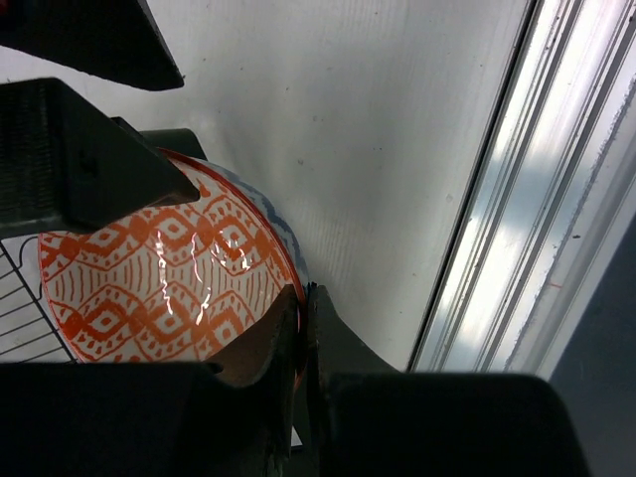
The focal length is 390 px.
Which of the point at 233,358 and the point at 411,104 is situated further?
the point at 411,104

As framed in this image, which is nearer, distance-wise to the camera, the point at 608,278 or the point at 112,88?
the point at 608,278

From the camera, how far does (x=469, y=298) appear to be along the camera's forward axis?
0.266 m

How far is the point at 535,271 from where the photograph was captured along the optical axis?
24.7 cm

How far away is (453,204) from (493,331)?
94 millimetres

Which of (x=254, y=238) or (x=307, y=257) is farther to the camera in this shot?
(x=307, y=257)

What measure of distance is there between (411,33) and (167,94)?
0.182 m

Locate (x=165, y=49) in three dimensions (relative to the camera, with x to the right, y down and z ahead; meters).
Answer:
(-0.052, -0.063, 0.126)

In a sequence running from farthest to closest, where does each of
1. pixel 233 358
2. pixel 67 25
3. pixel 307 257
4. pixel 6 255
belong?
pixel 6 255, pixel 307 257, pixel 67 25, pixel 233 358

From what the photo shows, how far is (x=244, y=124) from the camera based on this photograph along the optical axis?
28.1cm

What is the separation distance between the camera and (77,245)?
16.3cm

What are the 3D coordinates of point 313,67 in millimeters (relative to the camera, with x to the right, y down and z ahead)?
(-7, -115, 254)

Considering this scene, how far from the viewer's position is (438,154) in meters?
0.248

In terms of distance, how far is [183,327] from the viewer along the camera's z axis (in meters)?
0.188

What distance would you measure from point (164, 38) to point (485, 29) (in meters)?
0.217

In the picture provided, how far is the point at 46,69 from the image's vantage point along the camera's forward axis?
1.036 feet

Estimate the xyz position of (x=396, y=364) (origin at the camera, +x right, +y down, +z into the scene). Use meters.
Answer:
(0.057, 0.097, 0.307)

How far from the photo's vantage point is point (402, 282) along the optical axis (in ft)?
0.930

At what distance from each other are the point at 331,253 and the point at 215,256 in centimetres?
12.3

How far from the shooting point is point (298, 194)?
11.24 inches

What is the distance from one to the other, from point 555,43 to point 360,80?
0.361ft

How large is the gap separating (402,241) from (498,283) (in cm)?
6.9

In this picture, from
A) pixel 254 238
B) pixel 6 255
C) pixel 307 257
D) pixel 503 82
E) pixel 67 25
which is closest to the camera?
pixel 67 25
